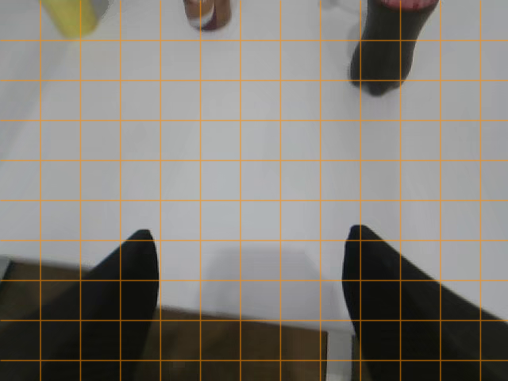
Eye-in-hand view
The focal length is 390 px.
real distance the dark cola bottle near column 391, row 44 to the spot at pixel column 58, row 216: 33.6 centimeters
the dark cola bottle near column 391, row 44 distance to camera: 35.3 centimeters
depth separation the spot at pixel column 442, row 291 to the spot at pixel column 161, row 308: 22.5 centimeters
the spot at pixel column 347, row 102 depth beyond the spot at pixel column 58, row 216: 5.5 centimeters
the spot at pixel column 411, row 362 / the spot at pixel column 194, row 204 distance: 28.6 centimeters
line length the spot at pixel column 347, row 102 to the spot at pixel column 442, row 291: 34.1 centimeters
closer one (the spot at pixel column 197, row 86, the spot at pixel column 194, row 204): the spot at pixel column 194, row 204
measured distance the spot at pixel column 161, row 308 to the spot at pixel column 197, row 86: 23.1 centimeters
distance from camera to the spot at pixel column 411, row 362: 7.7 centimeters
